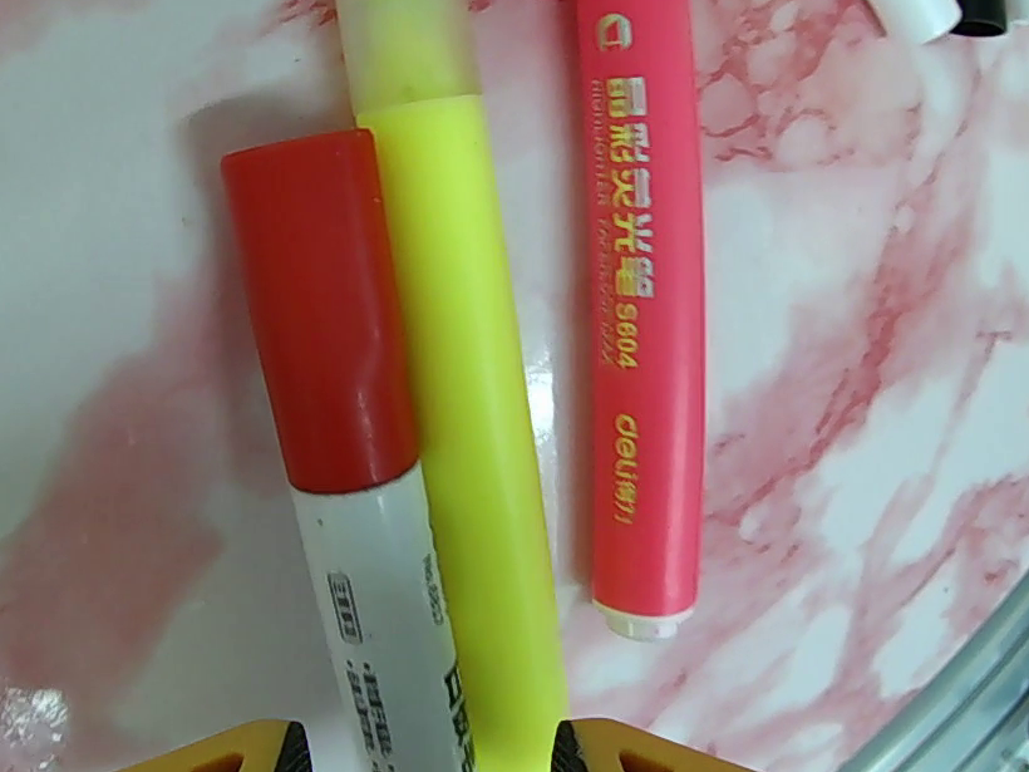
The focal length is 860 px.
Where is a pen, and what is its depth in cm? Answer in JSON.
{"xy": [304, 201], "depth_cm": 8.6}
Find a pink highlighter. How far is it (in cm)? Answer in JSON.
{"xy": [638, 72], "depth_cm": 9.8}
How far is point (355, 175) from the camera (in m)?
0.087
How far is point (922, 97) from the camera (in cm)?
13.1
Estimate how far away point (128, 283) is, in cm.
9.5
